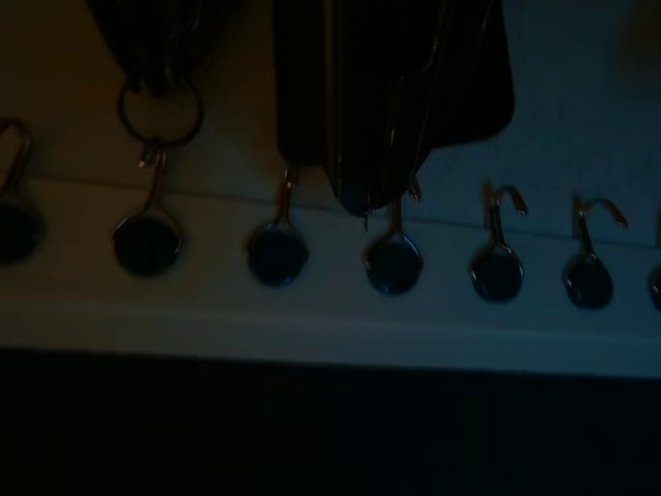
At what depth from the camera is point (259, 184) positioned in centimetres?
13.7

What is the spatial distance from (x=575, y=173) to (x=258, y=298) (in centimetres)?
13.2

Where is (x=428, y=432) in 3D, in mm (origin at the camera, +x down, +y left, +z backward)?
(64, -35, -148)

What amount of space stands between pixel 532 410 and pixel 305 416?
8.7 cm

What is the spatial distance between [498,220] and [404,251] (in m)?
0.04

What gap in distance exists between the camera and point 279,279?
0.14m

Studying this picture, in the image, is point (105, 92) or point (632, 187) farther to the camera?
point (632, 187)

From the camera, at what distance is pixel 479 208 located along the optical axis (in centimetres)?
15.1

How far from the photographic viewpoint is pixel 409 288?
14.2 centimetres

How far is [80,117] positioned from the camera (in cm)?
12.7

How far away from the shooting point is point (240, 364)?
5.31 inches

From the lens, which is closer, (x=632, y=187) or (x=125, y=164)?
(x=125, y=164)

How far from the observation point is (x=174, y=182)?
131mm

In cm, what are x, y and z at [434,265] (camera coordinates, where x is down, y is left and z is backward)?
(0.3, -3.7, -14.6)

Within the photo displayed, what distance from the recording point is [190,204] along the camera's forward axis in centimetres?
13.2

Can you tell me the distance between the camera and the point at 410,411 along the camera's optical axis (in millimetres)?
146

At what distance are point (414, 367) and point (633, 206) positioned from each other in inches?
4.44

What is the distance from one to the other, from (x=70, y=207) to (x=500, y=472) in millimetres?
175

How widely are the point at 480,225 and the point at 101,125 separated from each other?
133 mm

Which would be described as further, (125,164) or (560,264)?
(560,264)

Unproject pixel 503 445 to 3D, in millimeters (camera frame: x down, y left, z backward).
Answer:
(72, -65, -153)
